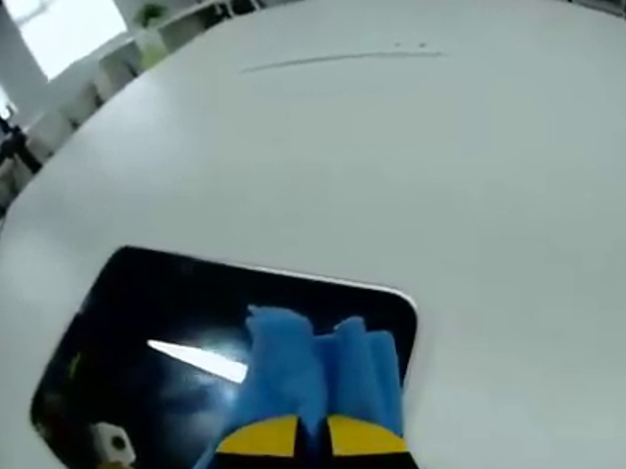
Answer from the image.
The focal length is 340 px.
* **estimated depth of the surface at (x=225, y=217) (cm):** 22.8
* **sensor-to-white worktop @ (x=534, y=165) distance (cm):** 19.0
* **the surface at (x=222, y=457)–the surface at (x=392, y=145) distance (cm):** 22.0
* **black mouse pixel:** Not in this picture.
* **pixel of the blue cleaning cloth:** (x=310, y=364)
